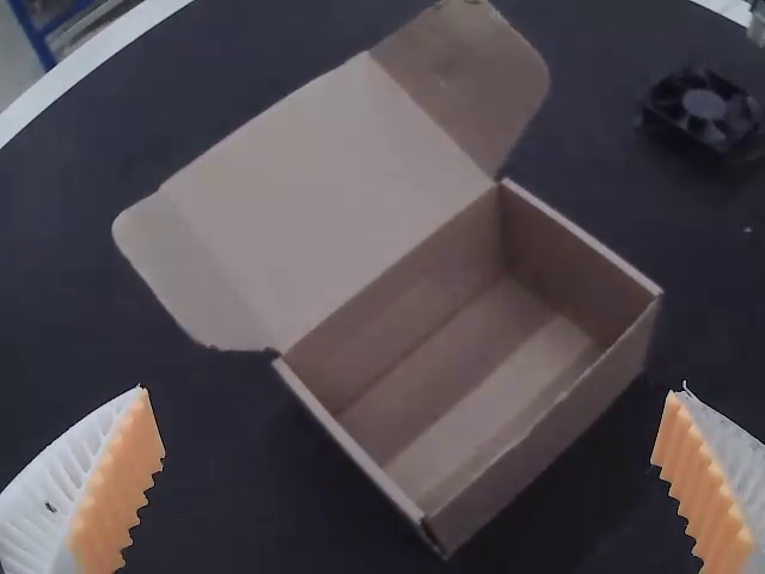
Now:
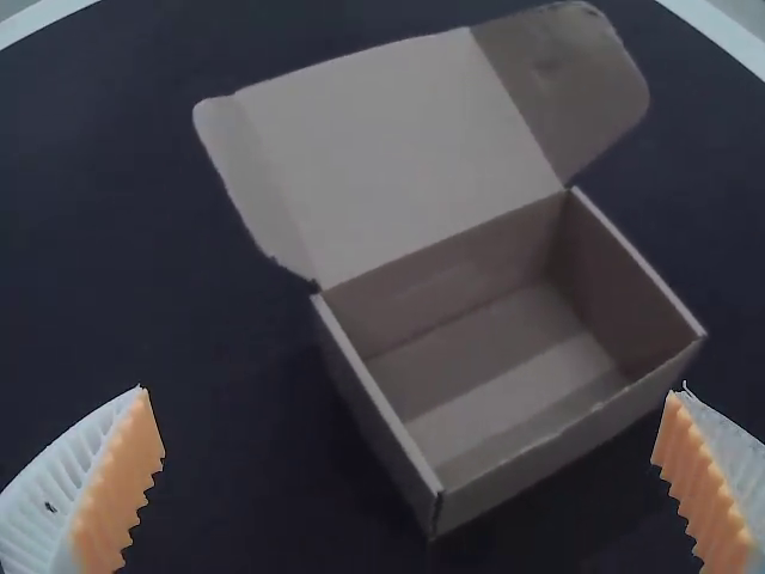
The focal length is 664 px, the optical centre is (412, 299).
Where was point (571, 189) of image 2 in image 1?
[502, 182]
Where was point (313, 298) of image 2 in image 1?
[275, 364]
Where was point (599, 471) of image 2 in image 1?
[598, 452]
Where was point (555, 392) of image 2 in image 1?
[539, 384]
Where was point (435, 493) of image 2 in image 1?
[418, 521]
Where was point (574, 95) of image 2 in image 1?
[478, 90]
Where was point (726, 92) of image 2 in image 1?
[660, 26]
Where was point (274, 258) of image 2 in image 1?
[214, 347]
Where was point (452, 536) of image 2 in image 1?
[466, 547]
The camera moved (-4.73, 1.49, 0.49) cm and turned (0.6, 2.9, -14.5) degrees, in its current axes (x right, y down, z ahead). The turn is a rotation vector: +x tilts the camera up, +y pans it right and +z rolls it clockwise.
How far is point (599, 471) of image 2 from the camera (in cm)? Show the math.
Same point in image 1: (598, 452)
Lens distortion: too large to triangulate
Depth ≈ 37.9 cm
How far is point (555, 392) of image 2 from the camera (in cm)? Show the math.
Same point in image 1: (539, 384)
Lens distortion: small
With the camera's turn undone = (539, 384) rotated by (-0.6, -2.9, 14.5) degrees = (479, 415)
Shift in x = 479 − 555 = -76 px
Pixels from centre = 479 − 412 = 67 px
Depth = (focal length × move right − pixels from centre × move ahead) ÷ shift = (664 × (-4.73) − 67 × 0.49) ÷ (-76) = (-3140.72 − 32.83) ÷ (-76) = -3173.55 ÷ (-76) = 41.8 cm
